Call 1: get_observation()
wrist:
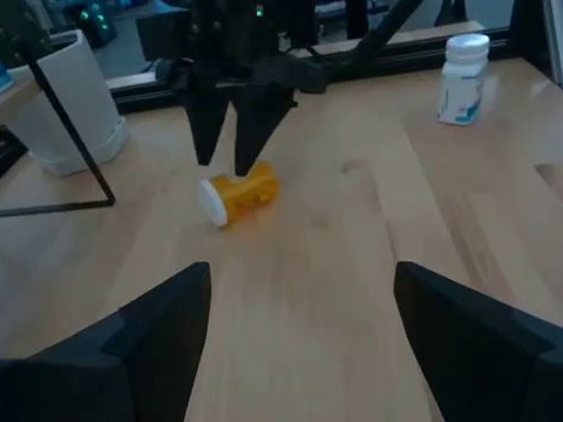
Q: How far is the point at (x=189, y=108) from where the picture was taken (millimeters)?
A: 358
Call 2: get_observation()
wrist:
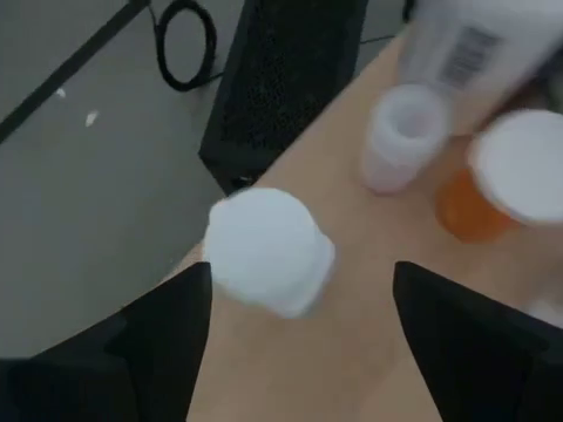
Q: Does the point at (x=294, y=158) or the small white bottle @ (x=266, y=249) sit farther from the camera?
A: point at (x=294, y=158)
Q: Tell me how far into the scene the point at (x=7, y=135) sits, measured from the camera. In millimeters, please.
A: 1324
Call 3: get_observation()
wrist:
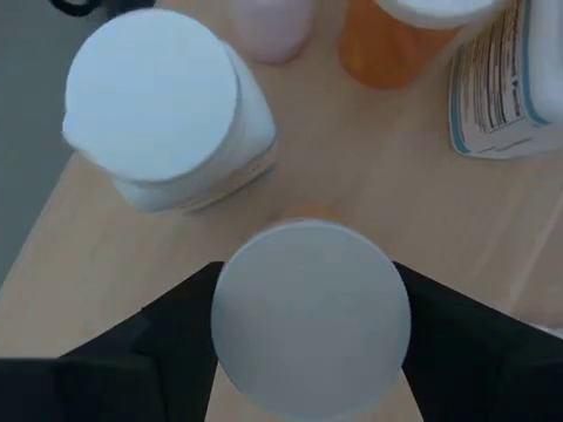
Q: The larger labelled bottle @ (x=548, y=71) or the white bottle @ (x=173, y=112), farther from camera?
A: larger labelled bottle
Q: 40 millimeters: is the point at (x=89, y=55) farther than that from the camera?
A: Yes
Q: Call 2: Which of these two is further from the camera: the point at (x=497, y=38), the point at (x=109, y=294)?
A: point at (x=109, y=294)
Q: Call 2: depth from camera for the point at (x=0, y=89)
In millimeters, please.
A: 1367
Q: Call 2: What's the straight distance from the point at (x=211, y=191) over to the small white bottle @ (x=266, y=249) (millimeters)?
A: 1133
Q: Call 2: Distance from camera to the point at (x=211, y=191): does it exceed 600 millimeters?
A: Yes
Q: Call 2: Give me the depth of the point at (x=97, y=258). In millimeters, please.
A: 1201
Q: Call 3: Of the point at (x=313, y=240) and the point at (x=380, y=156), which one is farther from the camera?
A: point at (x=380, y=156)
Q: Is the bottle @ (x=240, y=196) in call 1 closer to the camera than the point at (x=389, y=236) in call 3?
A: No
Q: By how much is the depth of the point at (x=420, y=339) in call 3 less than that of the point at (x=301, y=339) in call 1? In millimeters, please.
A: 169
